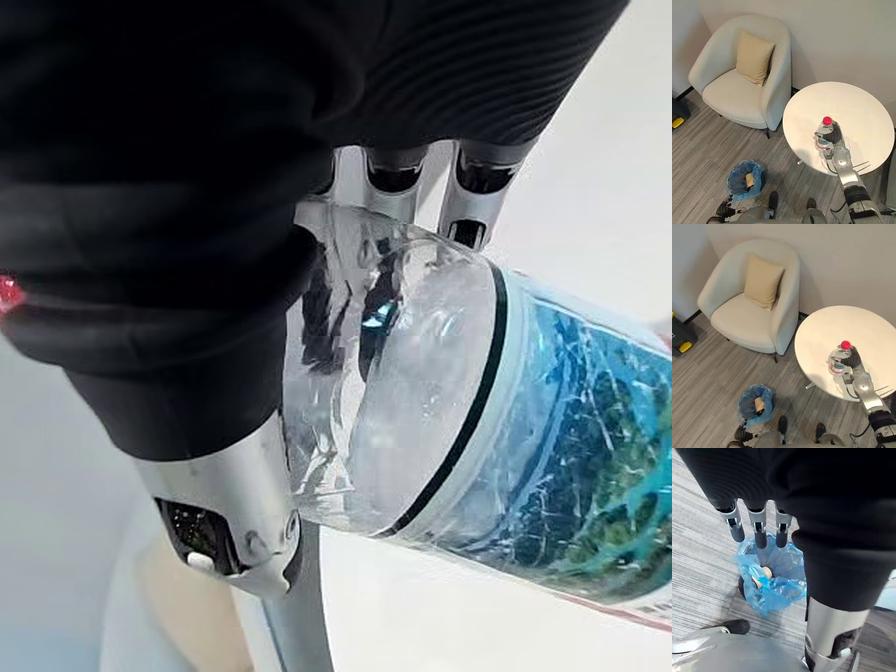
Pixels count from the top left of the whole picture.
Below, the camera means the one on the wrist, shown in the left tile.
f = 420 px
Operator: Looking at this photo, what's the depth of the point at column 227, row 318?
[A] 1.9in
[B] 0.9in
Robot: [A] 1.9in
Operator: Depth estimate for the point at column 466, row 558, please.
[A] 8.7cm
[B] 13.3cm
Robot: [A] 8.7cm
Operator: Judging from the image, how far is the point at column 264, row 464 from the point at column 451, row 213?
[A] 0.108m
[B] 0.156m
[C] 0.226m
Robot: [A] 0.108m
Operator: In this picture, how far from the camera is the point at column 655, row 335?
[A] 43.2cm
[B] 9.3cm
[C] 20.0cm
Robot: [B] 9.3cm
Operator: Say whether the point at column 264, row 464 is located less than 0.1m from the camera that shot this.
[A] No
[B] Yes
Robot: [B] Yes
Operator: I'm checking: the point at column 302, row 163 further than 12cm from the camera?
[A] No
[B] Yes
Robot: [A] No
